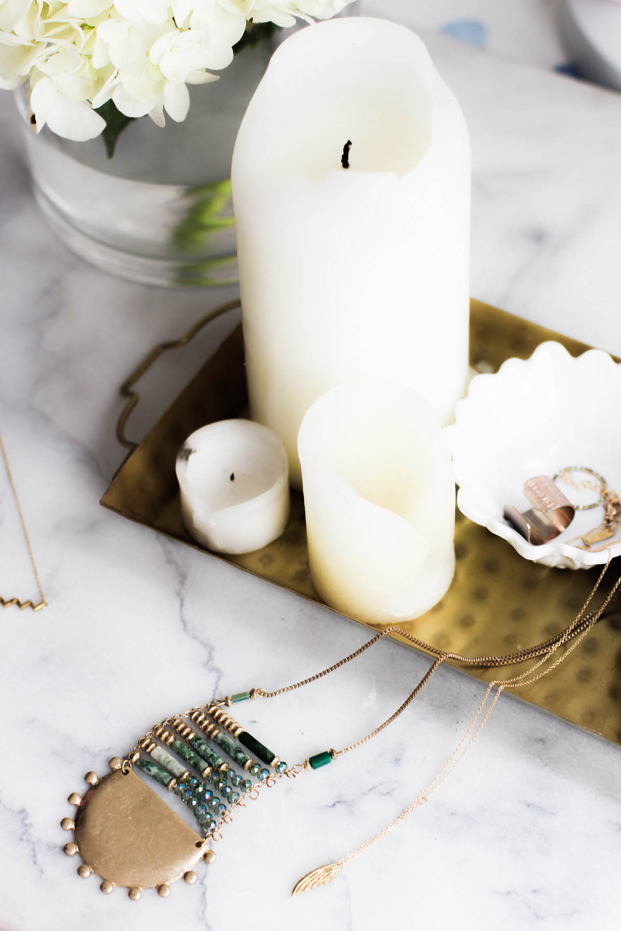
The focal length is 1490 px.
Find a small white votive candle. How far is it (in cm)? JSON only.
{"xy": [378, 502], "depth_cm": 51.9}
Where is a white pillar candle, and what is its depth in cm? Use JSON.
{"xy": [351, 223], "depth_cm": 46.3}
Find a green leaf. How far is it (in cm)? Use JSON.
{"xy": [113, 125], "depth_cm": 56.2}
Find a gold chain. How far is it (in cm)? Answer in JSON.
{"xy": [459, 658], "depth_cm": 49.4}
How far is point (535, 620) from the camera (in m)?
0.514
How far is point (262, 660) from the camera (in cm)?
52.1
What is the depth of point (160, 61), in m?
0.478
